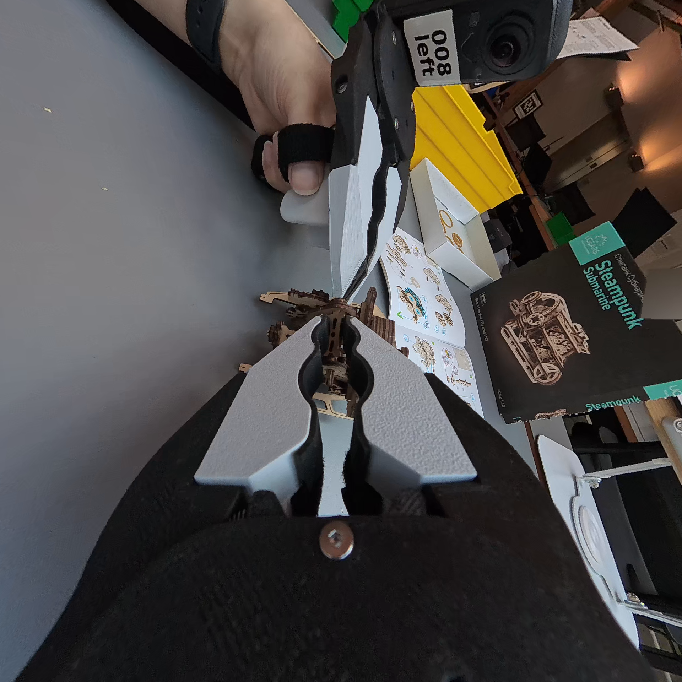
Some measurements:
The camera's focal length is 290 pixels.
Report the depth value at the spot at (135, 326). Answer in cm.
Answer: The camera is 13.8 cm from the spot at (135, 326).
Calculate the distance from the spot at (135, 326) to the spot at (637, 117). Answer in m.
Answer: Roughly 7.436 m.
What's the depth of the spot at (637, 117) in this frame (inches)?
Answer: Its depth is about 179.3 in.
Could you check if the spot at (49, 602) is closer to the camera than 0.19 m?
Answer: Yes
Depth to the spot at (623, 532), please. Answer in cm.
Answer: Looks like 94.0 cm.
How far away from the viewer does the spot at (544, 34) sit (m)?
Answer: 0.137 m.
